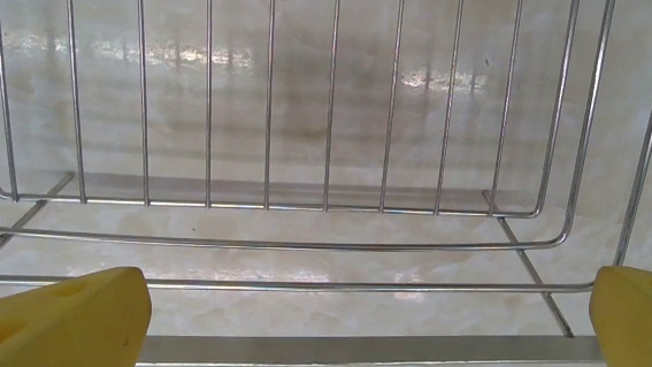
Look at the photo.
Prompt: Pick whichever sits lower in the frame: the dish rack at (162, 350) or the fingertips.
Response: The dish rack at (162, 350).

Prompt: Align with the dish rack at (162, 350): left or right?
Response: Left.

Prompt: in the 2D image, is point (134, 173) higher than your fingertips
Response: Yes.

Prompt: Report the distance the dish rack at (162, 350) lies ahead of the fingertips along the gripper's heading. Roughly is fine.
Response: Approx. 3 centimeters.

